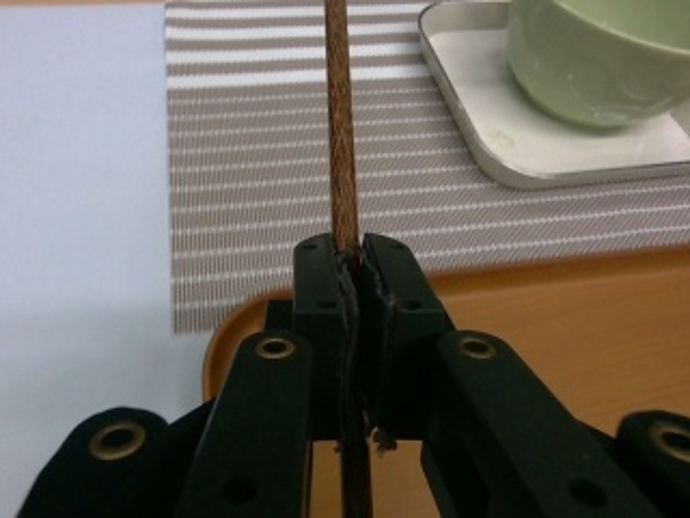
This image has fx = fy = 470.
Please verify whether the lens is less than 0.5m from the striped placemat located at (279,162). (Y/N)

Y.

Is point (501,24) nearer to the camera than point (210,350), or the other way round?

point (210,350)

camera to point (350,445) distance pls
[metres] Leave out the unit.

0.087

